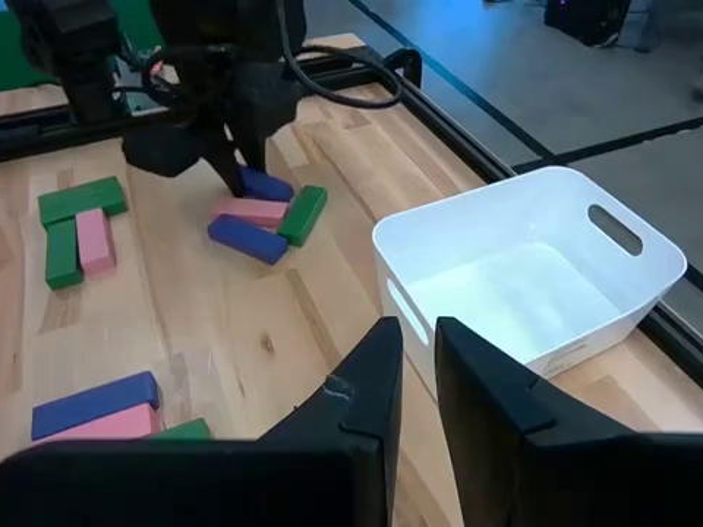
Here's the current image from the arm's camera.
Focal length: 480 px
Prompt: Give me the depth of the spot at pixel (x=680, y=264).
Response: 12.3 inches

Prompt: Taking 70 inches as the threshold, is the spot at pixel (x=362, y=72) beyond it from the camera? (Y/N)
Response: N

Prompt: Is the separation between the spot at pixel (x=236, y=90) and the camera under 8 inches? (Y/N)
Response: N

Prompt: More than 2.5 inches between the camera and the spot at pixel (x=90, y=504)? (Y/N)
Response: N

Prompt: how about the spot at pixel (x=210, y=94), is it farther than 7 inches from the camera
(Y/N)
Response: Y

